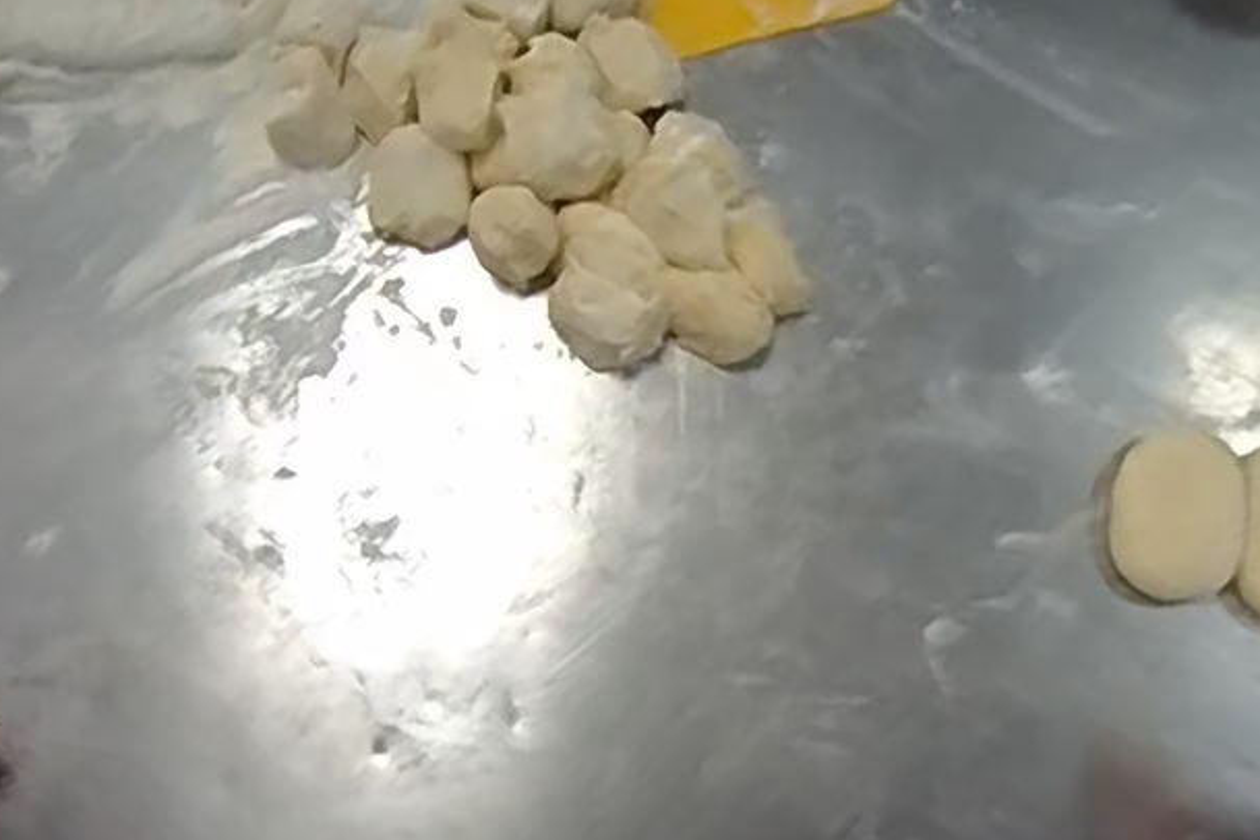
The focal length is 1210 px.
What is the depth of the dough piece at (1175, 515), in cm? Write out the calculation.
Opposite edges: (1174, 429), (1174, 604)
Real size ≈ 6.8 cm
Apparent size = 604 - 429 = 175 px
Distance = focal length · real size / apparent size = 1210 · 6.8 / 175 = 47.0 cm
